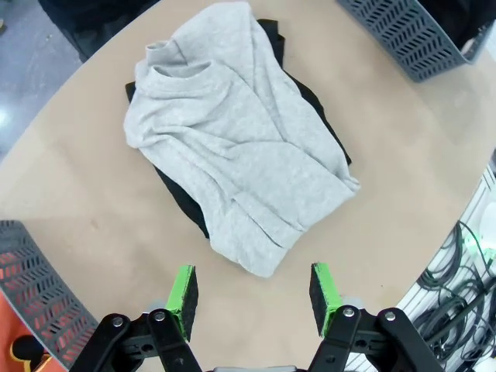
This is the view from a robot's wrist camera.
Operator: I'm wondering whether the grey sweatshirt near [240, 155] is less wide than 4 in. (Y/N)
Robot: N
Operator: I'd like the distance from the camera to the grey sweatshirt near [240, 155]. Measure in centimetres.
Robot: Roughly 30.5 cm.
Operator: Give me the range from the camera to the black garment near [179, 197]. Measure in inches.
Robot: It's about 12.5 in away.
